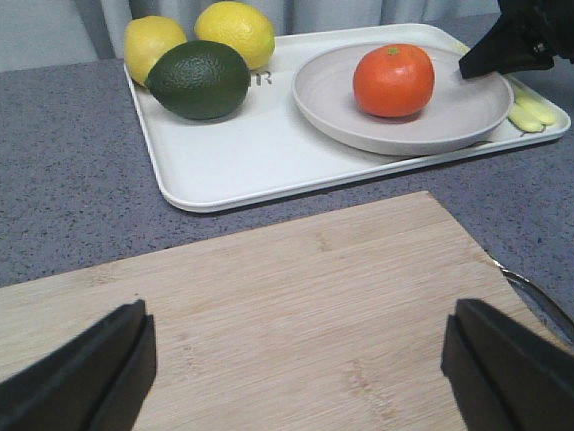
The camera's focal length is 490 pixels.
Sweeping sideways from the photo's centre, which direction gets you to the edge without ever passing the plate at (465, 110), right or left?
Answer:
left
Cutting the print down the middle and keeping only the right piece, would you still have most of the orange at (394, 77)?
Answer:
yes
